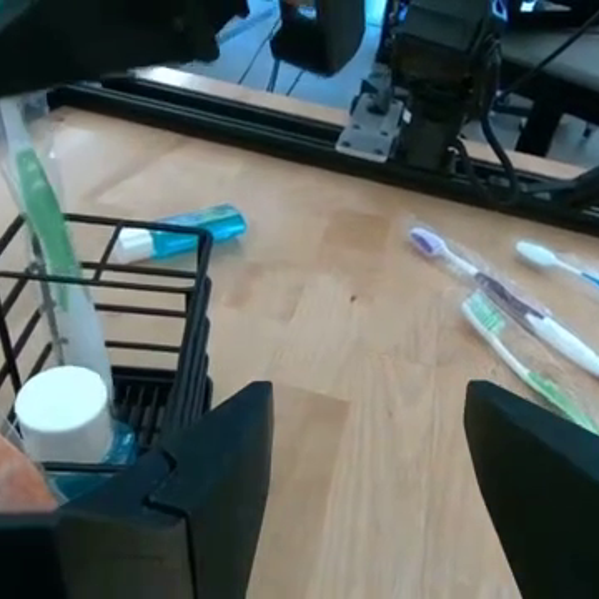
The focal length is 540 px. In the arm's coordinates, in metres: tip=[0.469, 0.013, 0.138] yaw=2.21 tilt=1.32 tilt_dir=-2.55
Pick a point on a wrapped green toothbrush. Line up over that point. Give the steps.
Wrapped green toothbrush: pixel (30, 183)
Spot straight below the gripper: below the picture
Offset right in the picture ~ -0.101 m
Offset up in the picture ~ 0.082 m
Picture right, in the arm's axes = (cos(yaw), sin(yaw)) = (cos(2.21), sin(2.21)) = (-0.597, 0.803)
Picture up, in the arm's axes = (-sin(yaw), cos(yaw)) = (-0.803, -0.597)
Move = offset right * picture right + offset up * picture up = -0.101 * (-0.597, 0.803) + 0.082 * (-0.803, -0.597) = (-0.006, -0.130) m
New position = tip + move = (0.469, 0.013) + (-0.006, -0.130) = (0.463, -0.117) m
Distance to move = sqrt((-0.006)**2 + (-0.130)**2) = 0.130 m
Lined up before moving (within 0.02 m)? 0.130 >= 0.02, so no
